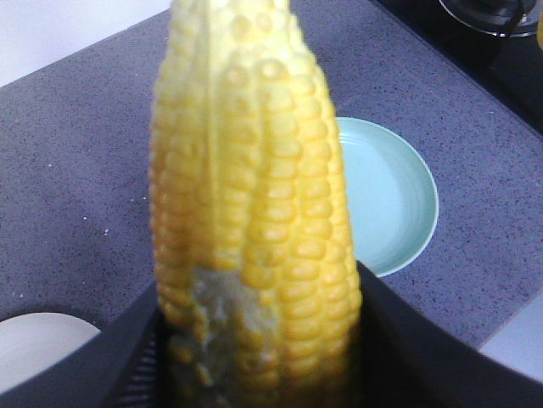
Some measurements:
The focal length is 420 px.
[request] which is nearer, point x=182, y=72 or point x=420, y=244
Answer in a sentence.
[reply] Point x=182, y=72 is nearer.
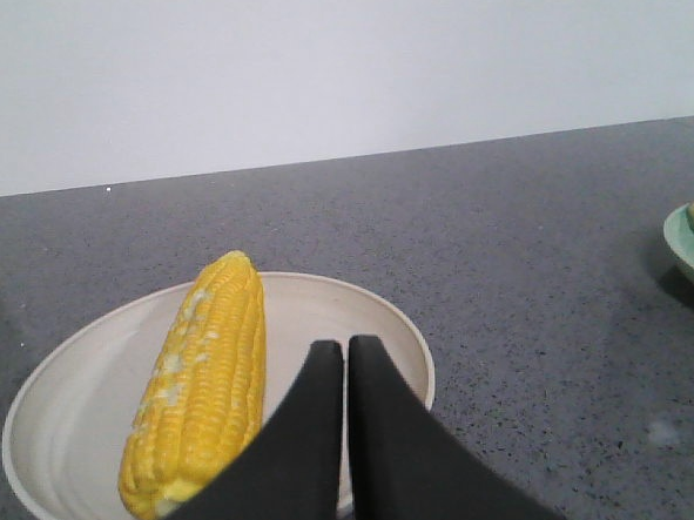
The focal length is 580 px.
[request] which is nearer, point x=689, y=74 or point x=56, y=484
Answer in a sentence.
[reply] Point x=56, y=484 is nearer.
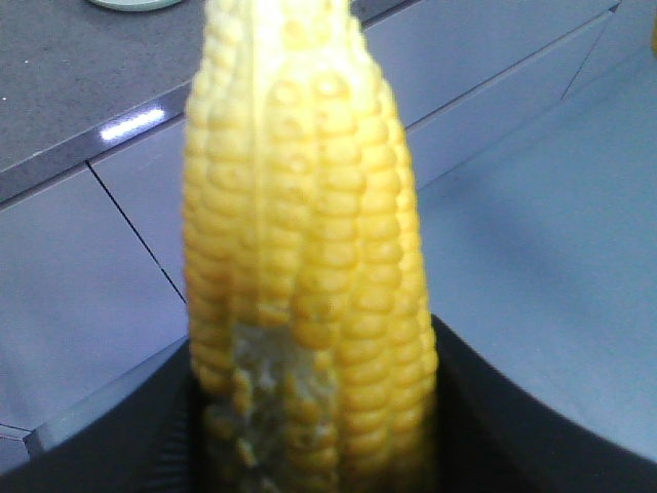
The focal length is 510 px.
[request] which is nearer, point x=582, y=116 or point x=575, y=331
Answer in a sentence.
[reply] Point x=575, y=331 is nearer.
